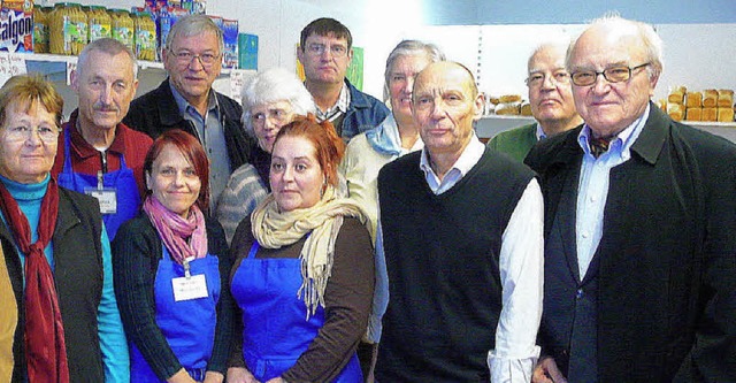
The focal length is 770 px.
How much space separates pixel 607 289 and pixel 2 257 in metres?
1.48

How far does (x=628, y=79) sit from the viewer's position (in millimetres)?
1906

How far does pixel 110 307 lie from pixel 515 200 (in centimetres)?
119

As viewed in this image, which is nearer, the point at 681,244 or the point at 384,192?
the point at 681,244

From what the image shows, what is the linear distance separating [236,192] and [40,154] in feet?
2.37

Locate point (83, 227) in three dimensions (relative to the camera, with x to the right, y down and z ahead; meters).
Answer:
(-0.78, 0.10, 2.13)

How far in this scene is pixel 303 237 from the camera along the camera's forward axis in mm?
2285

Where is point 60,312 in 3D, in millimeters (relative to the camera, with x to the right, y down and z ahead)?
(-809, 317, 2033)

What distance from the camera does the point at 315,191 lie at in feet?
7.61

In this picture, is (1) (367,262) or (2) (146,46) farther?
(2) (146,46)

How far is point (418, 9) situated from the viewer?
25.1ft

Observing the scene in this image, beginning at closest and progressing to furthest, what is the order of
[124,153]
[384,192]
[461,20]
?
[384,192] → [124,153] → [461,20]

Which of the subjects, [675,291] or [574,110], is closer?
[675,291]

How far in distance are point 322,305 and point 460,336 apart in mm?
452

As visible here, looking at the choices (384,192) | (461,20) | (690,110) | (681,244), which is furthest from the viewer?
(461,20)

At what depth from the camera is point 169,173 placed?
7.84ft

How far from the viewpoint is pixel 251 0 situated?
4867 mm

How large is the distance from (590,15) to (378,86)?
3045mm

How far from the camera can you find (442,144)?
2008 mm

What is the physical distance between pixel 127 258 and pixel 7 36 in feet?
3.73

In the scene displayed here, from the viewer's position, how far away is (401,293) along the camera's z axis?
2.09 meters

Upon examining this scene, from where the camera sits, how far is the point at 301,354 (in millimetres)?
2227

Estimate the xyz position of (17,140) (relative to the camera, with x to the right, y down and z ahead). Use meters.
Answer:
(-0.92, -0.13, 2.02)
